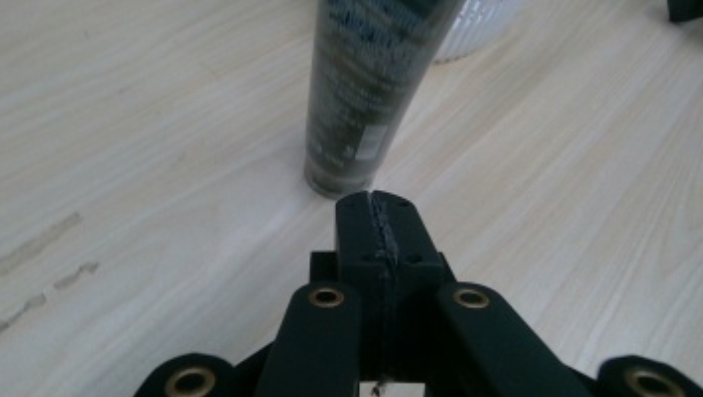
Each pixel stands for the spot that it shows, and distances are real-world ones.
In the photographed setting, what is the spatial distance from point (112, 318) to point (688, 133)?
354 millimetres

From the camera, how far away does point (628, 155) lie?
10.71 inches

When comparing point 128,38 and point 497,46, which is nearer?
point 128,38

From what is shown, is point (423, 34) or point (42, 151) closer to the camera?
point (423, 34)

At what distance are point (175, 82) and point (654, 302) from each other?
281 millimetres

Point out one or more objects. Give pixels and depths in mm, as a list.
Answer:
- basket (497, 6): 256 mm
- tube (380, 70): 148 mm

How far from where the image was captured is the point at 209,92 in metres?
0.244

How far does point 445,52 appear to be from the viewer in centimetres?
27.6

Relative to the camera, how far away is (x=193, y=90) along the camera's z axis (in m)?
0.243

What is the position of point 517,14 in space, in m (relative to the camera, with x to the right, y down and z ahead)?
(0.125, -0.140, 0.331)

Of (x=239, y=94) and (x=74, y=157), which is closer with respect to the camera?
(x=74, y=157)

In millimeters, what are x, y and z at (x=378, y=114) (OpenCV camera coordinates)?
(10, -32, 165)

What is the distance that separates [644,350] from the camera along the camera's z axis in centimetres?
20.8

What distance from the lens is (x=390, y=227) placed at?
0.096 m

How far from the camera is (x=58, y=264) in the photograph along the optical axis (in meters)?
0.181

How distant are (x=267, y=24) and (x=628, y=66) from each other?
10.25 inches

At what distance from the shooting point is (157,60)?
250 millimetres

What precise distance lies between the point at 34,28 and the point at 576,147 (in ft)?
1.097
